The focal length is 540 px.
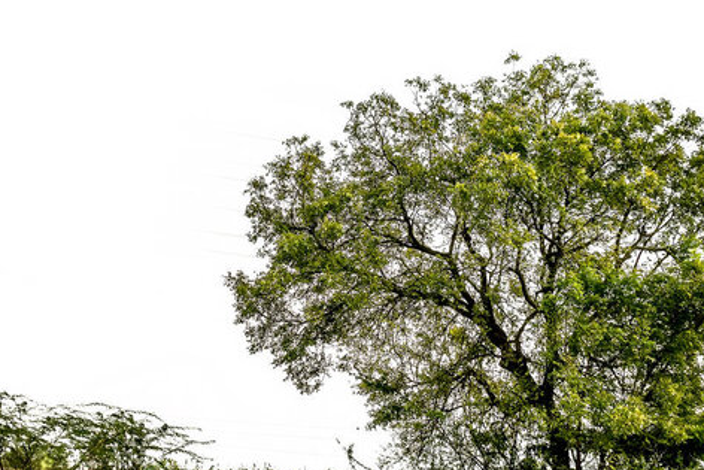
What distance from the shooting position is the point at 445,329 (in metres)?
11.7

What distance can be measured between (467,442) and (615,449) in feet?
6.99

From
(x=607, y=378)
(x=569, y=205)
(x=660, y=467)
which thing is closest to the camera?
(x=660, y=467)

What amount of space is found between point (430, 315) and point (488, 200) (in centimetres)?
354

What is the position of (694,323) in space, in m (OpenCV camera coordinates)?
(5.21, 1.34, 8.23)

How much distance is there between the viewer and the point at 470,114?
11.6 meters

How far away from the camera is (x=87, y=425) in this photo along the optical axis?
7948mm

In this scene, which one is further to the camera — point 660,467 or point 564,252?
point 564,252

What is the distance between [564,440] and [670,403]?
1.56 metres

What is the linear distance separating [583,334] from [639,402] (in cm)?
113

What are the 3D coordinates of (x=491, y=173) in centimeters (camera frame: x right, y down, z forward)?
(234, -102, 915)

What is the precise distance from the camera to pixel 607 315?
8369 millimetres

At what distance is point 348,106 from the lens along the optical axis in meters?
12.1

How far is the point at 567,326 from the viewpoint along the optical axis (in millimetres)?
8534

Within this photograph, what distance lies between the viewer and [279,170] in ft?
39.3

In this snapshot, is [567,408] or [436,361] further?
[436,361]

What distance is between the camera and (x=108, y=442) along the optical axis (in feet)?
26.3

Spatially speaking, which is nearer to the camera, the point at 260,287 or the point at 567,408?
the point at 567,408

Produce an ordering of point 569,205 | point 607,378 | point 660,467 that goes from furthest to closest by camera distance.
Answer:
point 569,205 → point 607,378 → point 660,467

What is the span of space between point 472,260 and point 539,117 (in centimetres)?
336

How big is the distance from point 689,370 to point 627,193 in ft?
10.4

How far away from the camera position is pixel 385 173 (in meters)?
11.6

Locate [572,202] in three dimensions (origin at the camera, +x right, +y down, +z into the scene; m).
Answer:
(4.03, -0.60, 9.96)
